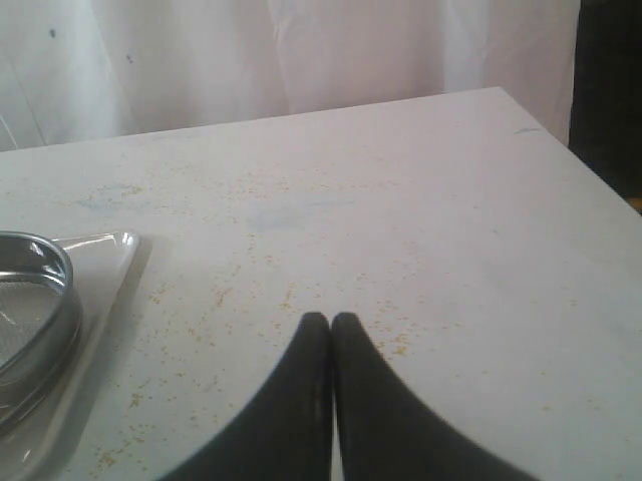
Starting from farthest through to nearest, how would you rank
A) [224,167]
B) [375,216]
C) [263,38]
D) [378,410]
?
[263,38]
[224,167]
[375,216]
[378,410]

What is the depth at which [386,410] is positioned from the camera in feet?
0.24

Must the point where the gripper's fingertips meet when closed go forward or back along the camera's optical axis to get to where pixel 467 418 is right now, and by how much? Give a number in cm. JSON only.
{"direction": "forward", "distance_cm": 15.7}

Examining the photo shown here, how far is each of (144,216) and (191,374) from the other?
228mm

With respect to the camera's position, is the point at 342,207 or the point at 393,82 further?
the point at 393,82

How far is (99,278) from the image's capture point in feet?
1.39

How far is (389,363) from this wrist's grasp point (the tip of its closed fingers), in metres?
0.21

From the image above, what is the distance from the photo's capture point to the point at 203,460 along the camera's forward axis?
6.4 centimetres

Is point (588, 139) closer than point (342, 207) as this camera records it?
No

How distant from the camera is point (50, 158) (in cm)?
67.1

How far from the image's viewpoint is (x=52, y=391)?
31.7 cm

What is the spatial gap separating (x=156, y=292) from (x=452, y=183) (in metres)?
0.29

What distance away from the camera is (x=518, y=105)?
63.7 cm

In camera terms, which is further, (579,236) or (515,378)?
(579,236)

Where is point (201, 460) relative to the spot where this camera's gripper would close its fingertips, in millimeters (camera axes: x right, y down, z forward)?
(-17, -3, -56)

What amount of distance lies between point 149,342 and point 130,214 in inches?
7.76

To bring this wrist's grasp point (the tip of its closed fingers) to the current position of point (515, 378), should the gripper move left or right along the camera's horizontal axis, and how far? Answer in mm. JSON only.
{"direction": "right", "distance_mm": 114}

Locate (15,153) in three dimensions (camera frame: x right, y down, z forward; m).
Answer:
(-0.428, -0.094, 0.703)

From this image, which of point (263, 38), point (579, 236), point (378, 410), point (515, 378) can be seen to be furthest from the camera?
point (263, 38)

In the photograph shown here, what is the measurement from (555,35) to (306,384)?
0.77 m

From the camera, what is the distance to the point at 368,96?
2.494 feet

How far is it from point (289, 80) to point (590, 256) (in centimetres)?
50.1

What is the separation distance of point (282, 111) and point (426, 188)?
0.35 m

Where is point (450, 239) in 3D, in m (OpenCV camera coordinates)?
(0.110, 0.017, 0.416)

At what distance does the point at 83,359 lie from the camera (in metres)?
0.34

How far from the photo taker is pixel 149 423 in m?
0.30

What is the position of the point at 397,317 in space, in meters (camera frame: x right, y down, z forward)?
(0.055, 0.068, 0.348)
